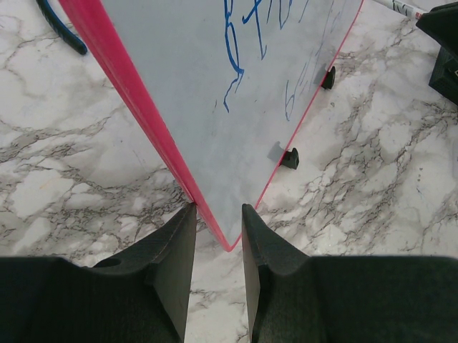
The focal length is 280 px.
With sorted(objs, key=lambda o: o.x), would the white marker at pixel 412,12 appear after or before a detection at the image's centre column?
after
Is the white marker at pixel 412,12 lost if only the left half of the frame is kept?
yes
